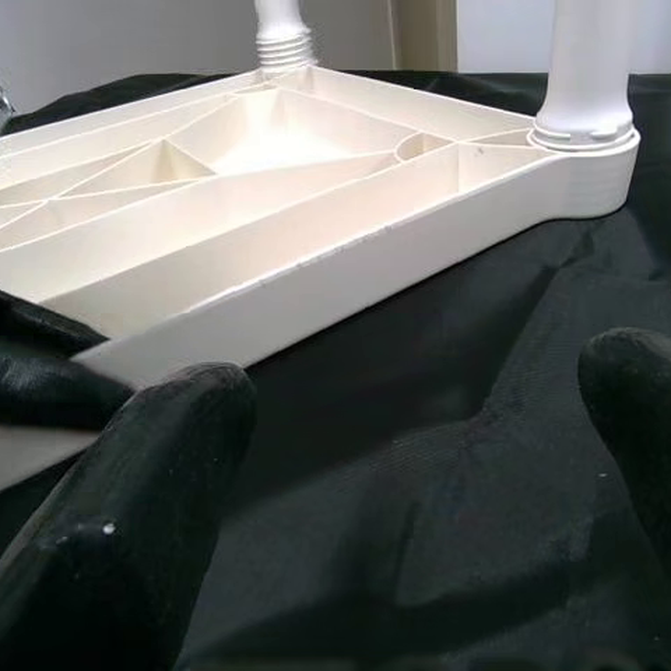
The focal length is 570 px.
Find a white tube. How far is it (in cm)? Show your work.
Location: (585, 115)
Edges: (550, 73), (628, 76)
Apparent size = √((628 - 550)² + (76 - 73)²) = 78 px
Physical size ≈ 3.4 cm
Distance = focal length · physical size / apparent size = 570 · 3.4 / 78 = 24.8 cm
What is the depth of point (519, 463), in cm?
17.1
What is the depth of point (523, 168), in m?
0.253
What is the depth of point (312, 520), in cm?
16.6
